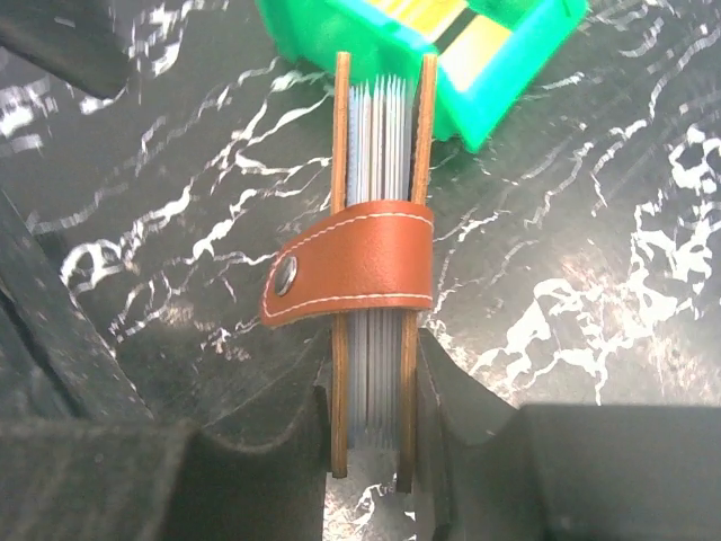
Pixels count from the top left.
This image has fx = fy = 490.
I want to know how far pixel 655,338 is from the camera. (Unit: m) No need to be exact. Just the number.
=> 0.25
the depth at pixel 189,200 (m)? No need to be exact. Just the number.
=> 0.31
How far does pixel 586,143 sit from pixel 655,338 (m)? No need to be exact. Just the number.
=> 0.12
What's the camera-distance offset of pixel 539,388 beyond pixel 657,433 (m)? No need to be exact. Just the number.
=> 0.21
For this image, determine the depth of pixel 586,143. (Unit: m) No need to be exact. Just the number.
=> 0.29
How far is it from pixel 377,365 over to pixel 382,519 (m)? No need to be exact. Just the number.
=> 0.15
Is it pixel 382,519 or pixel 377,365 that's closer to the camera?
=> pixel 377,365
